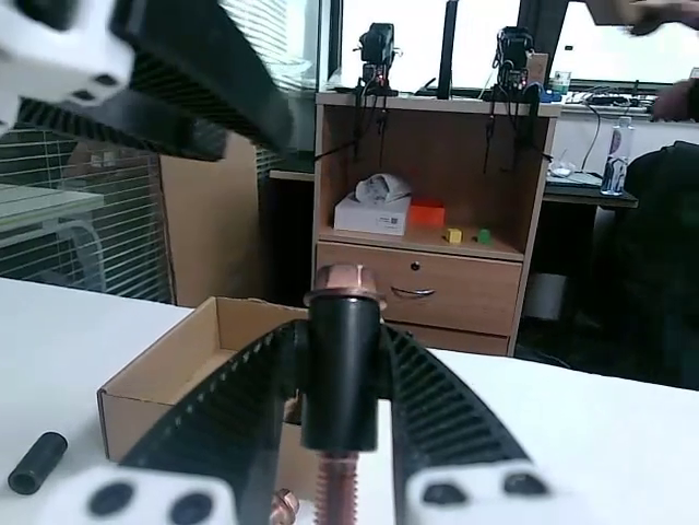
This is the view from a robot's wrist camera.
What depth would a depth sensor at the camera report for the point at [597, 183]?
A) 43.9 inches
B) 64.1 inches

B

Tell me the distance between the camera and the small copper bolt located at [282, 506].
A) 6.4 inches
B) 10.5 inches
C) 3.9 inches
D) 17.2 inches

B

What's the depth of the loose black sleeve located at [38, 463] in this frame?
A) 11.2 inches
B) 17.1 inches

A

